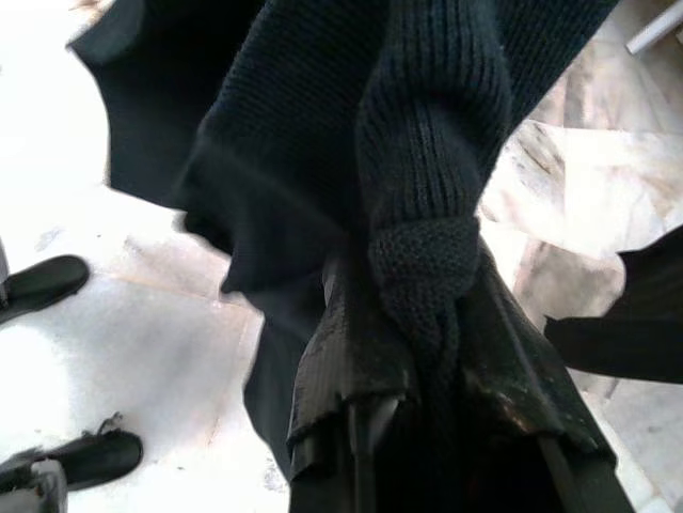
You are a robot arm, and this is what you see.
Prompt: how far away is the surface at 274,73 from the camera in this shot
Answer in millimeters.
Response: 73 mm

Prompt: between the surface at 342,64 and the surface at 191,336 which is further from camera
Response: The surface at 191,336

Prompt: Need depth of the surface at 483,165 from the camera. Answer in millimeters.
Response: 65 mm

